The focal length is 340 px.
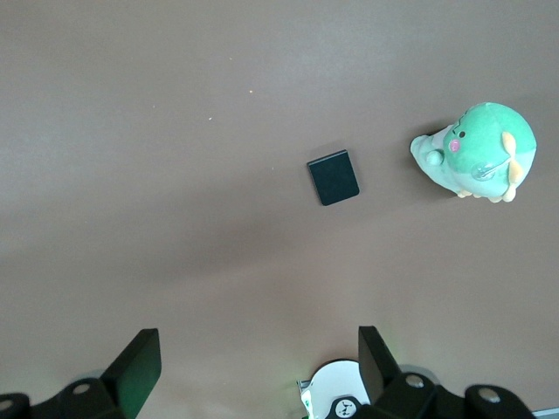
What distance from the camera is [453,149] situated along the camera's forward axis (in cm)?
44.6

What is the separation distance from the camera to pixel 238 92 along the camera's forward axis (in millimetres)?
566

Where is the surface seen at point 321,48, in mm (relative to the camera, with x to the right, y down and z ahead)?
(65, -262, 543)

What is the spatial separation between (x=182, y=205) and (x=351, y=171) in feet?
1.02

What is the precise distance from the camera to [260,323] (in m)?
0.69

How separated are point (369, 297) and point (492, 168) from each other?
1.141 feet

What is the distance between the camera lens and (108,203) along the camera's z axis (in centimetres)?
62.7

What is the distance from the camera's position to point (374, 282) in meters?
0.66

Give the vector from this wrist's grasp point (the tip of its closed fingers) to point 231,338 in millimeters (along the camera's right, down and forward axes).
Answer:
(-95, 207, 542)

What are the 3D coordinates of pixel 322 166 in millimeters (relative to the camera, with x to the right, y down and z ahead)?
(71, -78, 589)

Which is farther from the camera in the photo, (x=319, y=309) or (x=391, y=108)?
(x=319, y=309)

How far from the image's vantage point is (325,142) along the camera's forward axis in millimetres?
586

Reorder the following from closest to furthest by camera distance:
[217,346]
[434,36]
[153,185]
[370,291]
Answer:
[434,36]
[153,185]
[370,291]
[217,346]

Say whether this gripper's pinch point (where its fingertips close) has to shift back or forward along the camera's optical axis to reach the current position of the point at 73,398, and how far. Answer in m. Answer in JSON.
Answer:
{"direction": "back", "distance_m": 0.065}

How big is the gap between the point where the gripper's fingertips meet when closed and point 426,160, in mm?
435

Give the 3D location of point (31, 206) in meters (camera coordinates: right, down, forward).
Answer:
(-0.473, -0.008, 0.631)

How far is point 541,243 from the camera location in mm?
627

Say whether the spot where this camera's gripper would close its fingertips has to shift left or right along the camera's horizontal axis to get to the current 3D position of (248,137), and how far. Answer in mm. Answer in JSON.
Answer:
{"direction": "left", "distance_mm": 47}

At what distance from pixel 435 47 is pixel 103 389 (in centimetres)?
61.6

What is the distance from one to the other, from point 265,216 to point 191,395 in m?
0.46

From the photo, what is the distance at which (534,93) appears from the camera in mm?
552

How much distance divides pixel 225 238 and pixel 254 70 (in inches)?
11.96

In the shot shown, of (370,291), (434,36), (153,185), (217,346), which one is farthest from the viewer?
(217,346)

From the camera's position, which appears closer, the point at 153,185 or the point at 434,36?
the point at 434,36

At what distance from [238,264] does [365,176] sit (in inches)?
11.38

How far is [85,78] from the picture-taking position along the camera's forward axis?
56.5cm

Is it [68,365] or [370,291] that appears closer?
[370,291]
